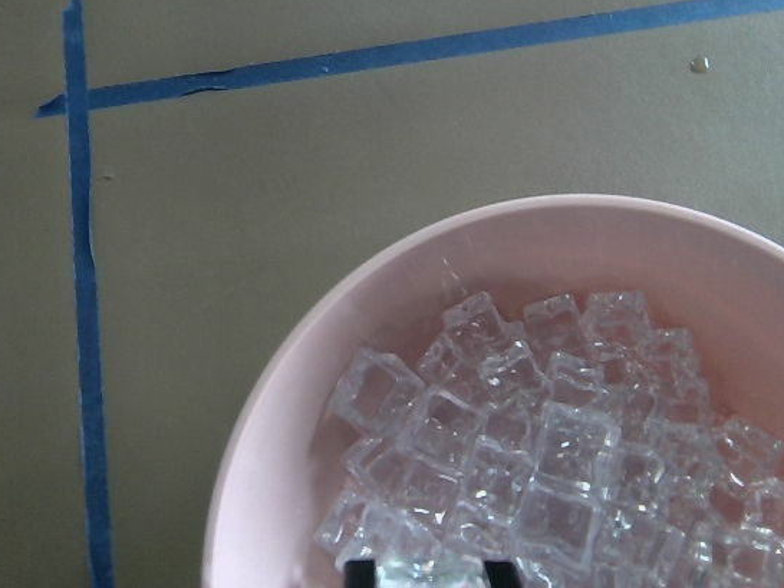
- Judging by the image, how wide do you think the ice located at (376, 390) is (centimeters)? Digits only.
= 2.6
